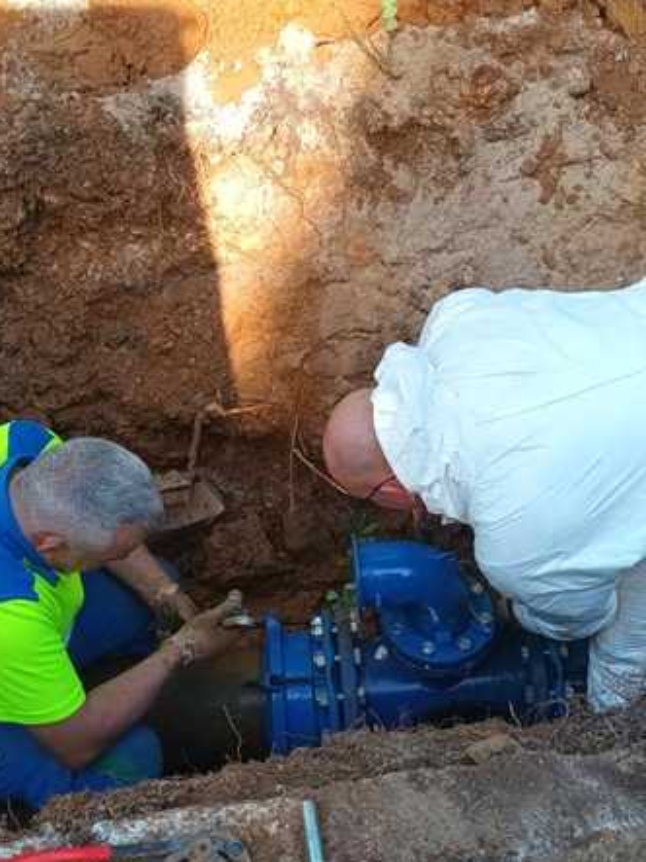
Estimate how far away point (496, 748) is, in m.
2.250
